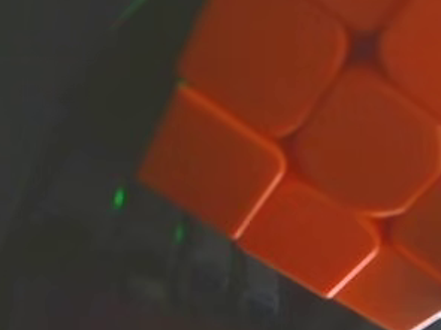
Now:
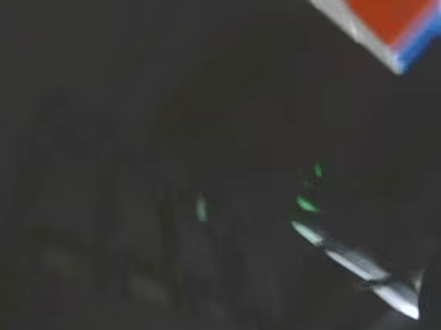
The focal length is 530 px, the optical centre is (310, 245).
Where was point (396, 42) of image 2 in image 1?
moved
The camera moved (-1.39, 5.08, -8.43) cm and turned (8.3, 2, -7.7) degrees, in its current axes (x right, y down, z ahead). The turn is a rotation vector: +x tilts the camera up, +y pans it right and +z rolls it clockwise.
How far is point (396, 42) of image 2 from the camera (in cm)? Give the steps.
Match in image 1: it moved, so can't triangulate
Depth ≈ 18.8 cm
